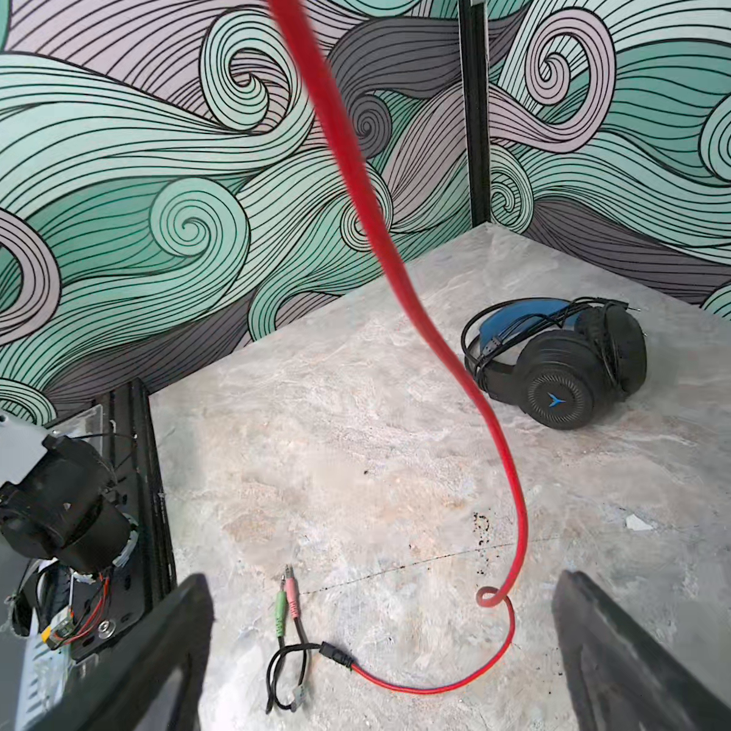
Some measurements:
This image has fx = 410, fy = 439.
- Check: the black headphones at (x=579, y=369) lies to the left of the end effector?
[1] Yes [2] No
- 2
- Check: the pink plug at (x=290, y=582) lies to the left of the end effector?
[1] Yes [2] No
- 1
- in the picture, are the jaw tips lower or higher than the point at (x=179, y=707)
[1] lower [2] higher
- 2
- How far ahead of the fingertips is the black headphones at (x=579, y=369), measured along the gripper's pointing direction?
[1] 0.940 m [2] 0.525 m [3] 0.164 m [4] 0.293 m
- 4
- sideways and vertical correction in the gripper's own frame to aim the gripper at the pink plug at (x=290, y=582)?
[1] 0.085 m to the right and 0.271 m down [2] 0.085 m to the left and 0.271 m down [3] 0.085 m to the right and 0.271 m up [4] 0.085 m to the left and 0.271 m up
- 2
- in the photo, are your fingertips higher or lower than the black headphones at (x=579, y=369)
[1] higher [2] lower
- 2
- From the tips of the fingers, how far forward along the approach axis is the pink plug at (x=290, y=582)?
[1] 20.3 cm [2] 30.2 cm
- 1
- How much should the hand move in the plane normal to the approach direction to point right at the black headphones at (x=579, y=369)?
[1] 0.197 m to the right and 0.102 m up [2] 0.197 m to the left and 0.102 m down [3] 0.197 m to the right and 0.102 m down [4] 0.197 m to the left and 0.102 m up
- 3
